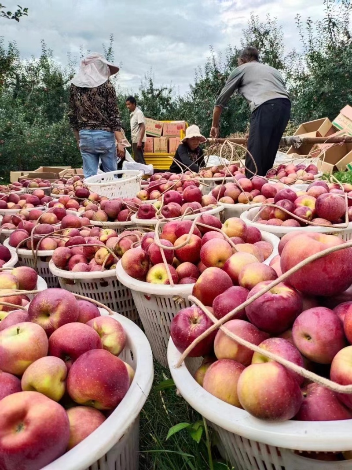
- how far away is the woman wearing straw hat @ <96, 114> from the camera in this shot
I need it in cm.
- 418.8 cm
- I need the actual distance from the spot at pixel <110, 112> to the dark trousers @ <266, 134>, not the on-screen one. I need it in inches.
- 56.9 in
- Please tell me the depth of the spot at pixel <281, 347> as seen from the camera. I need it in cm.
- 140.5 cm
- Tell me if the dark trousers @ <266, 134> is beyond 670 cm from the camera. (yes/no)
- no
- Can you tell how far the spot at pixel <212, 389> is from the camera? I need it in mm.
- 1439 mm
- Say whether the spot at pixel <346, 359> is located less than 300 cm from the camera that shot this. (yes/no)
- yes
